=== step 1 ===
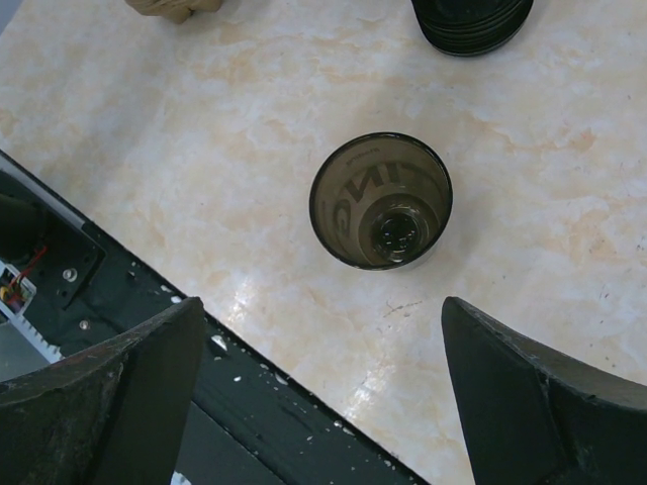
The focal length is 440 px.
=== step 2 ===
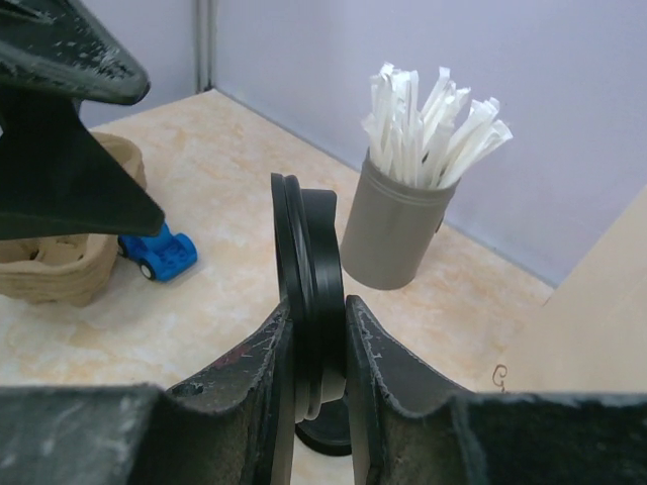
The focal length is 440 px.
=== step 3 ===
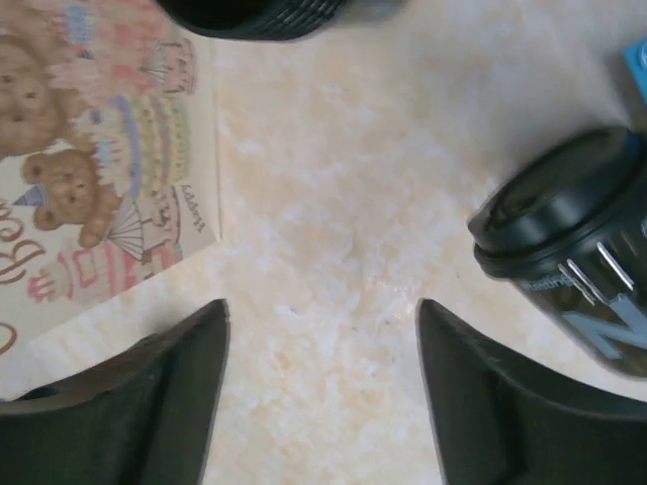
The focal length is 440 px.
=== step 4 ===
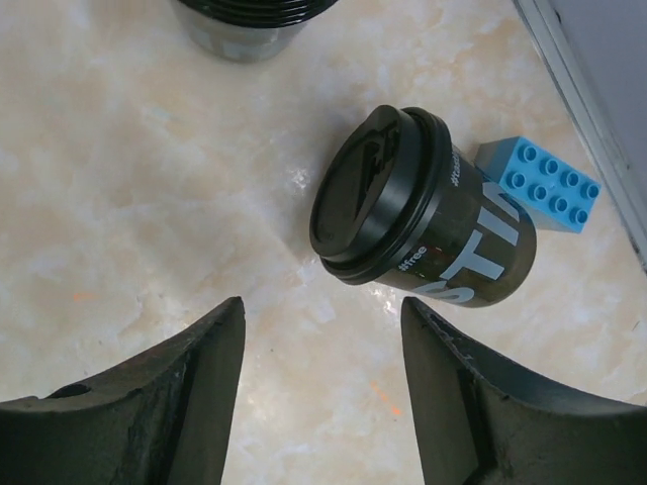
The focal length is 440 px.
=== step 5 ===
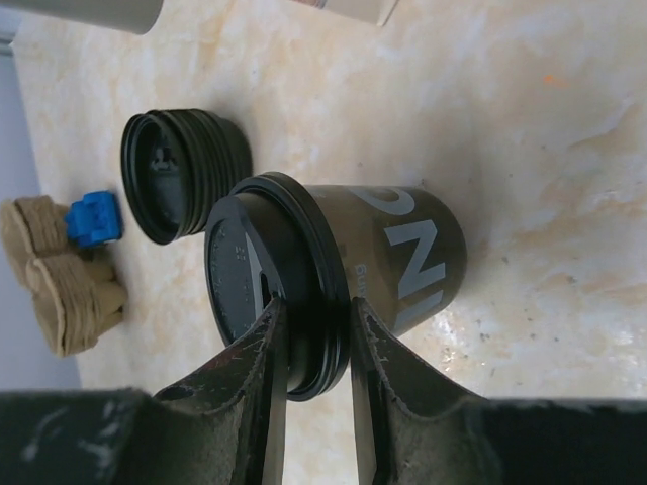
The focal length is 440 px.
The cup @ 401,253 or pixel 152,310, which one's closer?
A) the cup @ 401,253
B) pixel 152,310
A
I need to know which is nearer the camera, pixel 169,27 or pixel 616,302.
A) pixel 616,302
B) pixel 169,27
A
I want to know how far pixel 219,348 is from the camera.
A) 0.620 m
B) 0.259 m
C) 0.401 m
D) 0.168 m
C
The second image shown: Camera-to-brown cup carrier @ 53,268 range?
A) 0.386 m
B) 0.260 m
A
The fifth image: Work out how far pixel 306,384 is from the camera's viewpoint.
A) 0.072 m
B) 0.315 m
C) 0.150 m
C
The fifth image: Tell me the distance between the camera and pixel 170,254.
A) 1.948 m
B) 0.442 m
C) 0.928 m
B
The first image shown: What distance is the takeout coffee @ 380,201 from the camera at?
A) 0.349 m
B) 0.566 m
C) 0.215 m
A
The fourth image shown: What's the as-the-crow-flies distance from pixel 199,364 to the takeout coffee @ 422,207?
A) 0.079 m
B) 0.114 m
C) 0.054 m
B
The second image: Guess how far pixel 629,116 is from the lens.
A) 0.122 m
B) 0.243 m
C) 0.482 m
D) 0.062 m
C
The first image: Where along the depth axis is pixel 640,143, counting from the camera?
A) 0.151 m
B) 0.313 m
B
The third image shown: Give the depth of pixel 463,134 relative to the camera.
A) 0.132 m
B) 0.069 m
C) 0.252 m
C
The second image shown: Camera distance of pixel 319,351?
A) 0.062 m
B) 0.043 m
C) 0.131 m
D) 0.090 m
C
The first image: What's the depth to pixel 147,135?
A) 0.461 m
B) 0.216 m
A
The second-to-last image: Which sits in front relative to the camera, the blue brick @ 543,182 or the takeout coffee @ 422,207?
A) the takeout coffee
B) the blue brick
A
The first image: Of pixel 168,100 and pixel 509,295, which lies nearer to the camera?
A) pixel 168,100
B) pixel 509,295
B
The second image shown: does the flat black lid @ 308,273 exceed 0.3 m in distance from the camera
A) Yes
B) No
B
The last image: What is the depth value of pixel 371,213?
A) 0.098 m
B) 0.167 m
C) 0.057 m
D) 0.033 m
B
